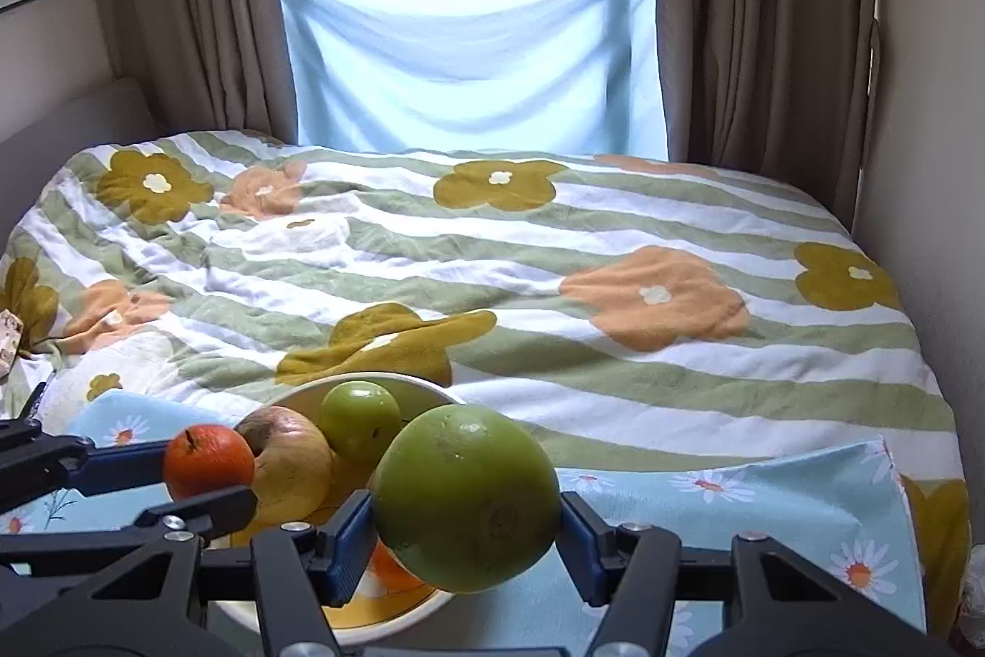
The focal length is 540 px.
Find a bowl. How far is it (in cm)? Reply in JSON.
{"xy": [382, 605], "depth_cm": 27.9}
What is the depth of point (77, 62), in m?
1.145
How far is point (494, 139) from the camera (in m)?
1.462
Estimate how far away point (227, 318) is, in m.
0.864
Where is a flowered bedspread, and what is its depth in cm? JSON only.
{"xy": [660, 317], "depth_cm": 71.9}
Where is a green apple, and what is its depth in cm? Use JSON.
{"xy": [465, 492], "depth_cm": 11.7}
